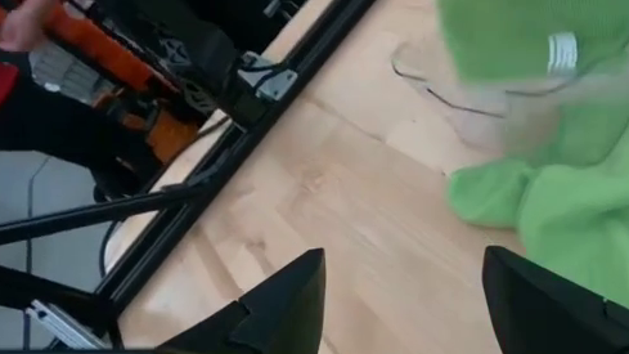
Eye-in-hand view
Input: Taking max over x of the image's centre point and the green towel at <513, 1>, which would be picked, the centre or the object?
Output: the object
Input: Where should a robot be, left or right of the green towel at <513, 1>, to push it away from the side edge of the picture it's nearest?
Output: right
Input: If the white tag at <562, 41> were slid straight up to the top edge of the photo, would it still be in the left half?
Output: no
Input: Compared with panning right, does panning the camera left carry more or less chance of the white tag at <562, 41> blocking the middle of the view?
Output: less
